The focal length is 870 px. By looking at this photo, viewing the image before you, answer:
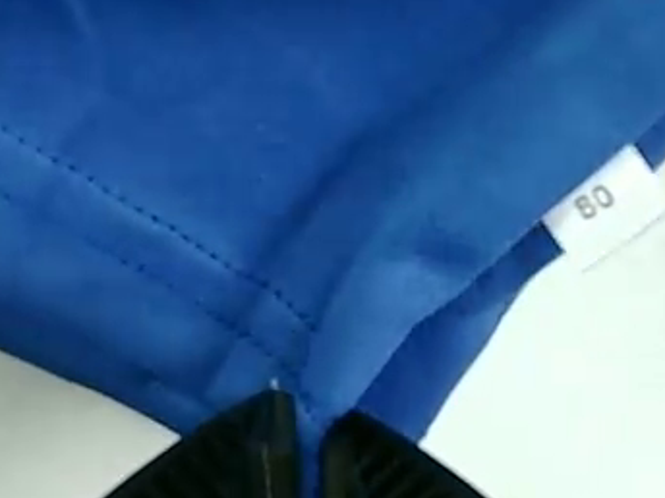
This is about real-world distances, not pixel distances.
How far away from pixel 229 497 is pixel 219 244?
0.039 meters

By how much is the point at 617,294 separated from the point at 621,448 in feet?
0.128

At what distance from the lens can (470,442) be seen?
6.51 inches

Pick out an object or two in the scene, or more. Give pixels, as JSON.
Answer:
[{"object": "small white size tag", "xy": [602, 203]}]

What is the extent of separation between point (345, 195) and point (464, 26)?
2.9 centimetres

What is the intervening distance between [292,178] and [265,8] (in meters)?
0.024

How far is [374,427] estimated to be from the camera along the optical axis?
12.1cm

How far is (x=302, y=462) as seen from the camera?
125mm

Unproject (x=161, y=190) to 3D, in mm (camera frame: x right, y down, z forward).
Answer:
(-24, -8, 125)

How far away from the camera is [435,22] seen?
0.121 meters

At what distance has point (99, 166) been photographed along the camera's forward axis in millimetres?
122

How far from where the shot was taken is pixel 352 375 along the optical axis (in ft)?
0.414

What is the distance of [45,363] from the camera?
0.135 meters

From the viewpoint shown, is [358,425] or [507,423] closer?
[358,425]

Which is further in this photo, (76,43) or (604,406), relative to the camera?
(604,406)

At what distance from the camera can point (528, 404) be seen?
0.163 meters

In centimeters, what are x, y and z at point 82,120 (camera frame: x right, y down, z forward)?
(-3.4, -1.7, 12.0)
